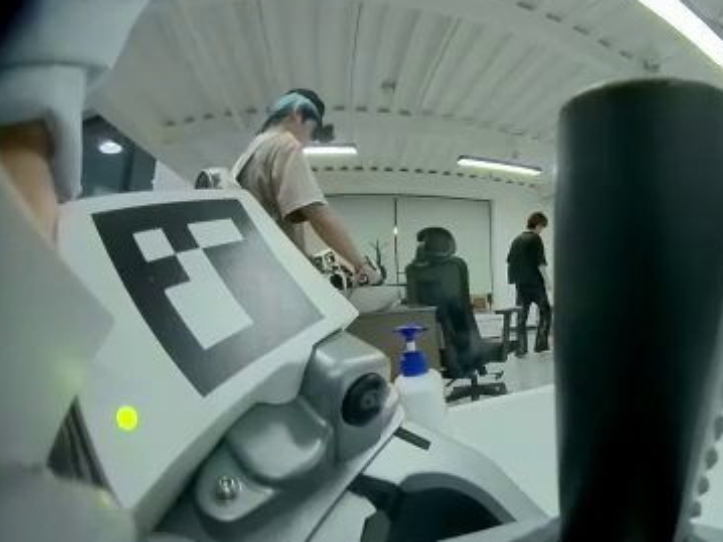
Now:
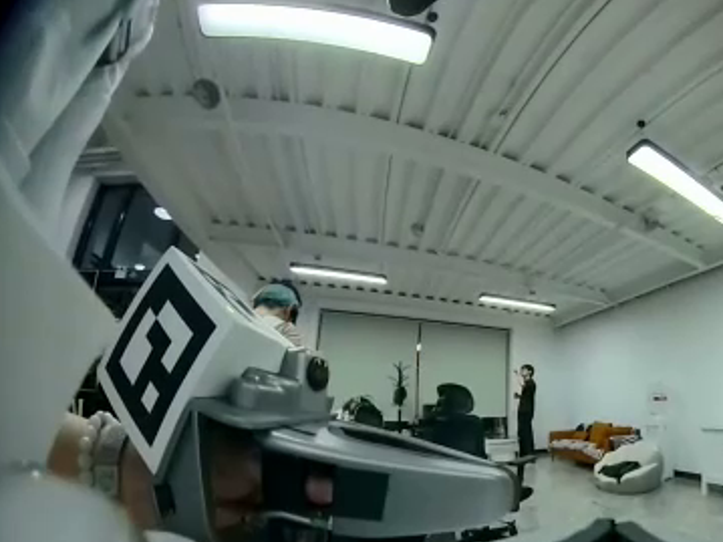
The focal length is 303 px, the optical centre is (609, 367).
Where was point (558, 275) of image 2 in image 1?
[545, 133]
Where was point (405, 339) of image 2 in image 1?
[379, 217]
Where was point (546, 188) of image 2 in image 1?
[534, 29]
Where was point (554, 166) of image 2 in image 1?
[544, 3]
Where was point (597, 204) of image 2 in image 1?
[591, 47]
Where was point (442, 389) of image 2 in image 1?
[421, 235]
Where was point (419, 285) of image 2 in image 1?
[392, 154]
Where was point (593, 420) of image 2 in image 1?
hidden
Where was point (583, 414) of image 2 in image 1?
hidden
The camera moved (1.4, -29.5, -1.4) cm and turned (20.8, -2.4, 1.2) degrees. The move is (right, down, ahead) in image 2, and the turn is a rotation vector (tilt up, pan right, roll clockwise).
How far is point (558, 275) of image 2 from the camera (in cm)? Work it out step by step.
In image 1: (545, 133)
Lens distortion: too large to triangulate
Estimated depth: about 438.9 cm
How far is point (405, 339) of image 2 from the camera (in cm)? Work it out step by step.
In image 1: (379, 217)
Lens distortion: too large to triangulate
Estimated depth: about 466.7 cm
